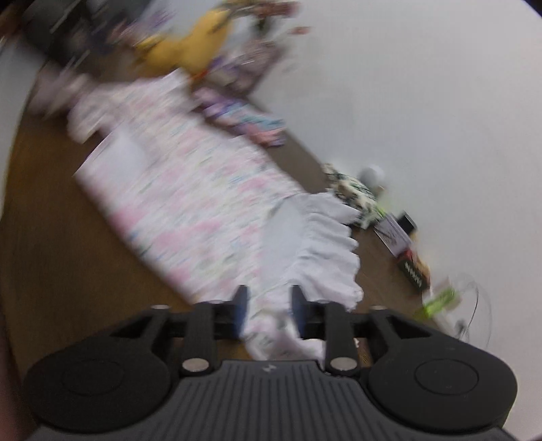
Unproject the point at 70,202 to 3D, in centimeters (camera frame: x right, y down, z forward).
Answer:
(-17.6, -2.4, 17.0)

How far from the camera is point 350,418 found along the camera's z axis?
3.8 centimetres

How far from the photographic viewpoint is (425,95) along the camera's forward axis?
576mm

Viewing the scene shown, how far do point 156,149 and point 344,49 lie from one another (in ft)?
2.61

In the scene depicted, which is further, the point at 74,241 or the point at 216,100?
the point at 216,100

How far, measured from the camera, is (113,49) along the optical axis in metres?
0.49

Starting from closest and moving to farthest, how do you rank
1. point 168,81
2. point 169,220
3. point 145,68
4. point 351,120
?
point 169,220, point 168,81, point 145,68, point 351,120

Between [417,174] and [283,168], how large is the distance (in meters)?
0.41

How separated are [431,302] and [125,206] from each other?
63.7cm

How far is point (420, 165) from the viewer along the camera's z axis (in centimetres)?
62.1

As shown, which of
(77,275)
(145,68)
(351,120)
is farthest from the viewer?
(351,120)

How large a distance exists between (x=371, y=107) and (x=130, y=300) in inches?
31.67

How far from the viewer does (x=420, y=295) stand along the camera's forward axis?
0.55 meters

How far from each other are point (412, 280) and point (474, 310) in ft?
0.76

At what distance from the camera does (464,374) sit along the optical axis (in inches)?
1.62

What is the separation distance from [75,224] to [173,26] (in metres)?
2.08

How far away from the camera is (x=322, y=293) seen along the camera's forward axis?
0.876ft

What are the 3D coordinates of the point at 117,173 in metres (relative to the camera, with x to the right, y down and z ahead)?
(-0.160, -0.058, 0.223)

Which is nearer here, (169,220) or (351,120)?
(169,220)

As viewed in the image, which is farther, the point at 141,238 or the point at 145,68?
the point at 145,68

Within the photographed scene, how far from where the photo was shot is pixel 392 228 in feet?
2.02

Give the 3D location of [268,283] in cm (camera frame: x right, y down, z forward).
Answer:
(-0.2, 5.2, 24.5)

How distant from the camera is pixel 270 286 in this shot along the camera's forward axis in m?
0.24
